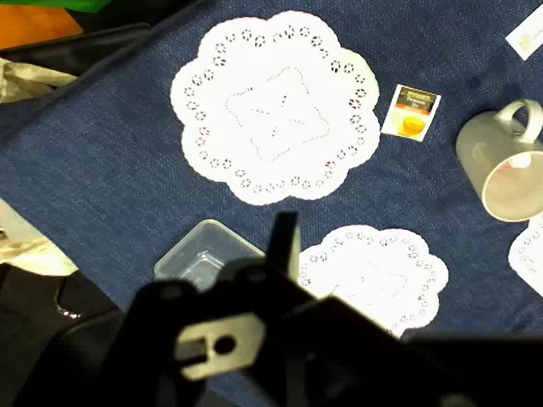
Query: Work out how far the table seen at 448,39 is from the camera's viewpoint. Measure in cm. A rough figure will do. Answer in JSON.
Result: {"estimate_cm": 54}
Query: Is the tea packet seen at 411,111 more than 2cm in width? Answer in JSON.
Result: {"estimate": true}
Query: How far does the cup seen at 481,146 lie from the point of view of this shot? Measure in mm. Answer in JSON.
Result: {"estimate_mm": 537}
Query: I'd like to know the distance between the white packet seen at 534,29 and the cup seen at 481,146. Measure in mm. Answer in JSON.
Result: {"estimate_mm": 148}
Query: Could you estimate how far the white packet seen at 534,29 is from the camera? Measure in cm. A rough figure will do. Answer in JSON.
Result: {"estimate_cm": 54}
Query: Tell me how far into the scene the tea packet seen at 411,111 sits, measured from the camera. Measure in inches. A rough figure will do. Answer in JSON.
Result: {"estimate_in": 23}
